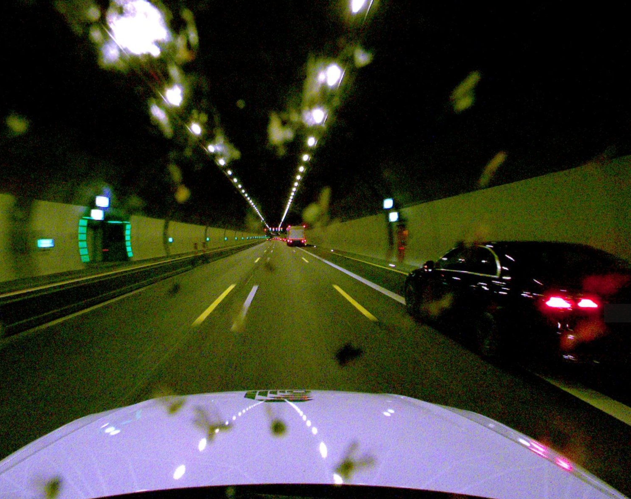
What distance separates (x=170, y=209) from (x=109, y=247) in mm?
10164

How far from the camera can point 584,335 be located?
3.83m

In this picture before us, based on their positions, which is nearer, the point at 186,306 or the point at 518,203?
the point at 186,306

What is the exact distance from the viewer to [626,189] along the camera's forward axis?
28.9ft

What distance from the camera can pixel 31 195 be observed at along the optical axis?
14.7 meters

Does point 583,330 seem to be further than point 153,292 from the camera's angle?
No

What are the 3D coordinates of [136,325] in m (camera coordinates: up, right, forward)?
(-1.35, -3.26, 7.15)

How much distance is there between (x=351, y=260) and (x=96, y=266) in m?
15.5

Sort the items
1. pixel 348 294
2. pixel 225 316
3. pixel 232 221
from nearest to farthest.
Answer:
pixel 225 316
pixel 348 294
pixel 232 221

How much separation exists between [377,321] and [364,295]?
10.8 feet

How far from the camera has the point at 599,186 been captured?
944 cm

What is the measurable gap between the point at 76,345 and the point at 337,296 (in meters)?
6.54

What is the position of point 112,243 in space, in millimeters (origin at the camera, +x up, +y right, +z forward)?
(363, -12691, 24192)

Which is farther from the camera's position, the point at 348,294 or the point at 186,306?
the point at 348,294

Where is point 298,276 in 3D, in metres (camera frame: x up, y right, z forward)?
(-1.04, -0.76, 16.38)

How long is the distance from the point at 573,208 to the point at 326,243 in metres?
48.9

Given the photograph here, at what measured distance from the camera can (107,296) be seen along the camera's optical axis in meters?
9.98

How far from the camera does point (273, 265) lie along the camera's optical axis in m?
22.4

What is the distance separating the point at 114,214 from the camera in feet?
78.1

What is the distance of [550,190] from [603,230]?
1.78 m

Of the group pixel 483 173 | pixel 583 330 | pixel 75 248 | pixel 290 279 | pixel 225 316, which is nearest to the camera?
pixel 583 330

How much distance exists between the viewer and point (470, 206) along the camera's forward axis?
50.6 feet

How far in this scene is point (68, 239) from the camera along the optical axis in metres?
17.9
